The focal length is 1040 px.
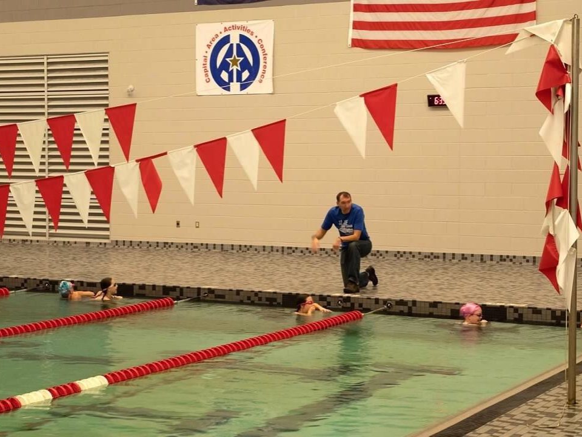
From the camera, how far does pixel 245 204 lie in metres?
14.7

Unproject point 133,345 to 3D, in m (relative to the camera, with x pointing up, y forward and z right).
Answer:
(-1.03, 8.42, -1.28)

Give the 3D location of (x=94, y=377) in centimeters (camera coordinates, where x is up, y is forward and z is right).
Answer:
(-104, 683, -129)

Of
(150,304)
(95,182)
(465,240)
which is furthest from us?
(465,240)

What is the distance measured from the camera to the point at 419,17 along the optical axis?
13424mm

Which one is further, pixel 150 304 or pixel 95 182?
pixel 150 304

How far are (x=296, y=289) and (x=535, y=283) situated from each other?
102 inches

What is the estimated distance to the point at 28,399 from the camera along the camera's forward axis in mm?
6177

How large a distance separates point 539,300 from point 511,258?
3.35 meters

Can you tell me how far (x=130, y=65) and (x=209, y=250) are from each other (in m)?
2.99

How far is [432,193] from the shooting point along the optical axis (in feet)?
44.2

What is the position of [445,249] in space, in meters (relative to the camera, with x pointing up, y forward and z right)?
(-0.40, 13.46, 2.00)

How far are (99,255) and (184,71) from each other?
9.57 ft

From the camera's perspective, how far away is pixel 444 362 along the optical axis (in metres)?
7.53

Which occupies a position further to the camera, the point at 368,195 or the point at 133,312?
the point at 368,195

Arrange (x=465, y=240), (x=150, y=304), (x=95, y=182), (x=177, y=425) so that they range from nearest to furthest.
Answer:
(x=177, y=425)
(x=95, y=182)
(x=150, y=304)
(x=465, y=240)

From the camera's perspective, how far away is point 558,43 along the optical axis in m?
5.83

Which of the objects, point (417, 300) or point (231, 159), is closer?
point (417, 300)

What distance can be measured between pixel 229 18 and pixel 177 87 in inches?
49.4

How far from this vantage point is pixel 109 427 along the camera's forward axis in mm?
5600

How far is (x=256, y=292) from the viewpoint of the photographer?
415 inches

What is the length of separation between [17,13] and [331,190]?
5840mm

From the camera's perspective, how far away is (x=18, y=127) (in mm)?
9004
